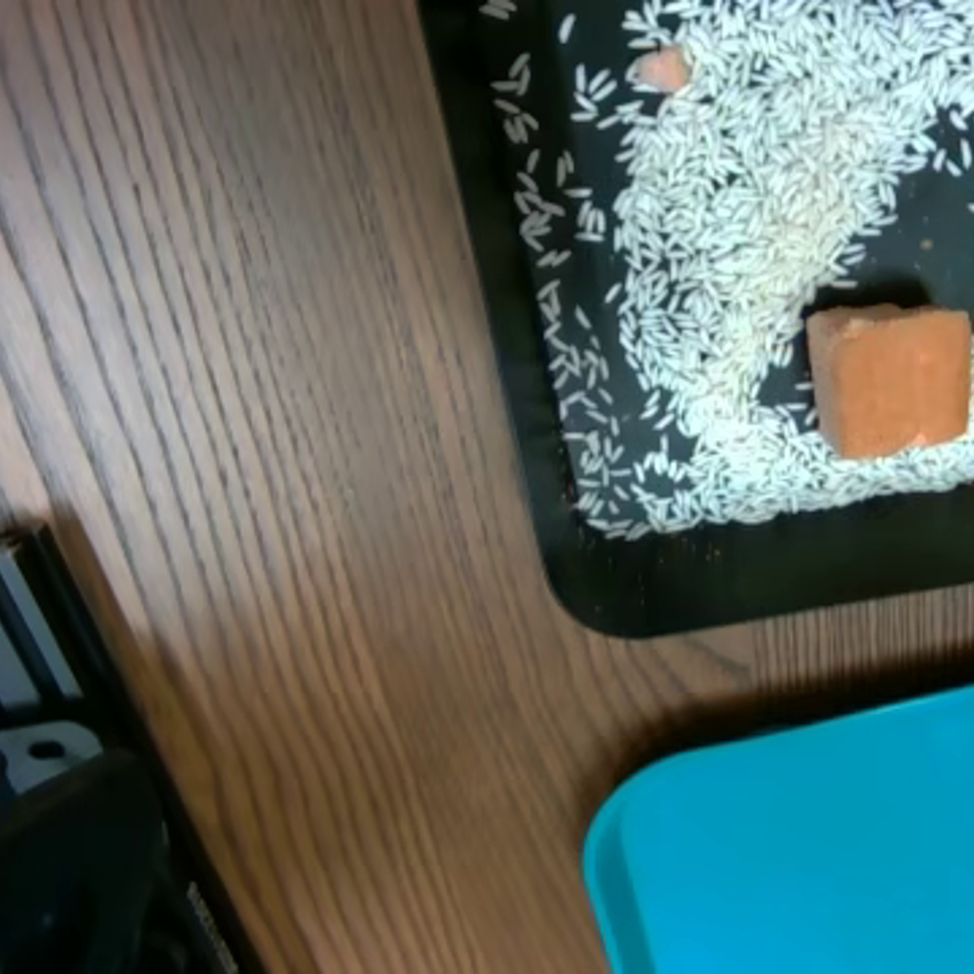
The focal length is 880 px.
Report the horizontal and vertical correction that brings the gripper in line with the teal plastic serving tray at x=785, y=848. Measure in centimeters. 7.7 cm to the right; 18.8 cm down.
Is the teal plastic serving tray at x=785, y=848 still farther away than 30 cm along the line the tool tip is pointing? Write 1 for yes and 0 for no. 0
